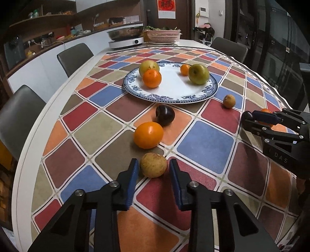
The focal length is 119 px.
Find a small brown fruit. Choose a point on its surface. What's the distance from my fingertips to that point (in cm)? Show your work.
Where the fingertips would meet: at (153, 162), depth: about 13.1 cm
Small brown fruit: at (153, 165), depth: about 11.2 cm
Forward = object depth - fingertip depth = 11.2 - 13.1 = -1.9 cm
Right of the fingertips: about 0.0 cm
Down from the fingertips: about -0.3 cm
Straight-line distance = sqrt(forward^2 + right^2 + down^2) = sqrt((-1.9)^2 + 0.0^2 + (-0.3)^2) = 1.9 cm
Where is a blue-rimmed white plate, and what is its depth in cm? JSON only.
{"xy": [174, 93], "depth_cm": 22.0}
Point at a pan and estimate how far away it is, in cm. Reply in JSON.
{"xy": [125, 32], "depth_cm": 53.6}
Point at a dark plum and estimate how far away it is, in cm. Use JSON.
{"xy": [165, 115], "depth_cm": 15.9}
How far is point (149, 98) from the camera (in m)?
0.196
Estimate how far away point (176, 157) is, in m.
0.140
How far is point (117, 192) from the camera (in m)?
0.072
